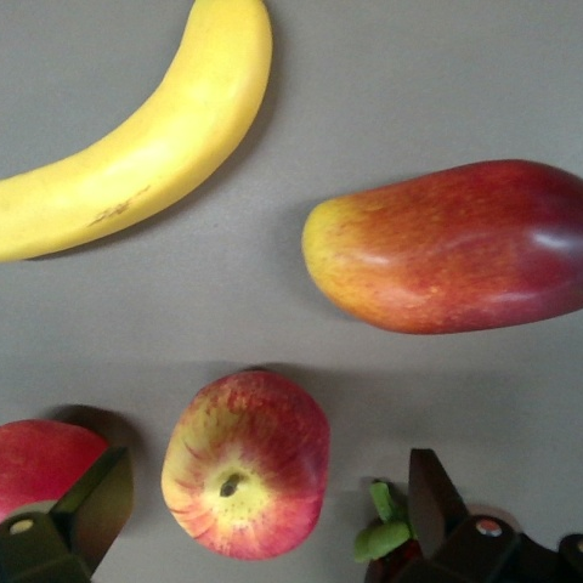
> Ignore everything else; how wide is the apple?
About 2.5 in.
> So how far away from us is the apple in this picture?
Approximately 7.0 in.
